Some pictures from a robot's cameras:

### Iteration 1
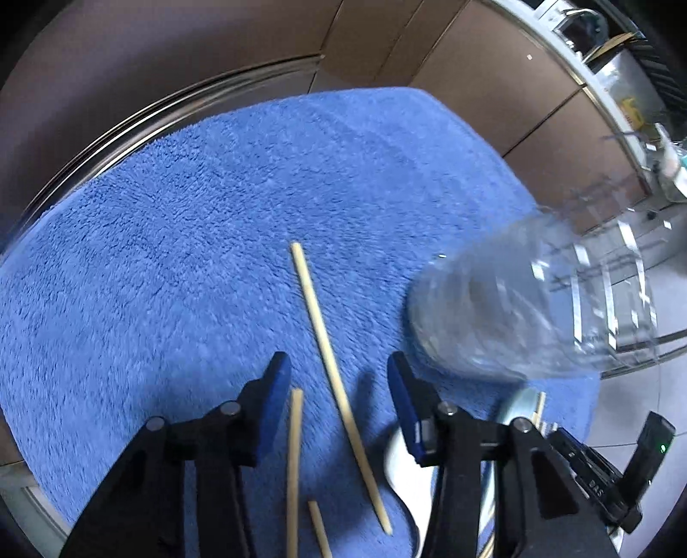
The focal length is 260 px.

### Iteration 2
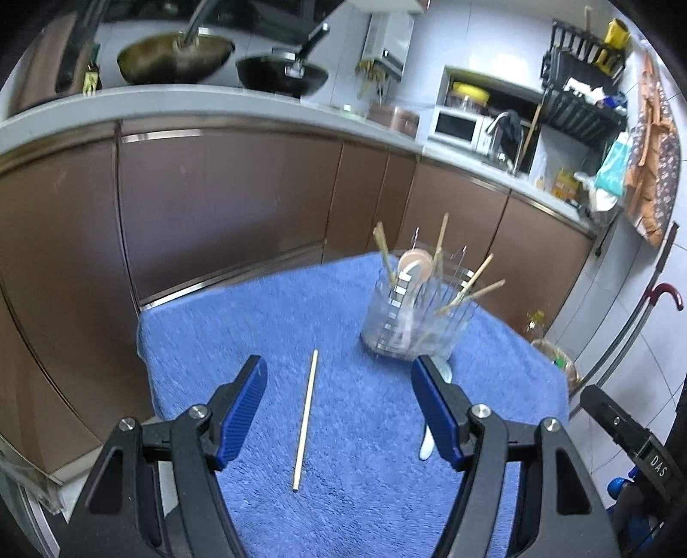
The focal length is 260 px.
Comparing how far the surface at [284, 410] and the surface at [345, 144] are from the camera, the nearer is the surface at [284, 410].
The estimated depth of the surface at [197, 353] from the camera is 30.1 cm.
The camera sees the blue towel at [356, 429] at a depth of 26.7 cm.
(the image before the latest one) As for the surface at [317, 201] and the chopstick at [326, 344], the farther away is the surface at [317, 201].
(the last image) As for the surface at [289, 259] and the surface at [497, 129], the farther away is the surface at [497, 129].
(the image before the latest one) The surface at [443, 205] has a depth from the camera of 21.8 cm.
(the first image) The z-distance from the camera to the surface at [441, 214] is 21.3 cm.
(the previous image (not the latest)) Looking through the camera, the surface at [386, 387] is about 14.8 cm away.
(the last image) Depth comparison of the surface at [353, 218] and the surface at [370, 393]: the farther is the surface at [353, 218].
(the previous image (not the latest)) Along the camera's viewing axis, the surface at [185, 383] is 11.2 cm out.
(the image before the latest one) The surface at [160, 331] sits 11.4 cm from the camera.
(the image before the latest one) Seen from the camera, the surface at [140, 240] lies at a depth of 12.2 cm.
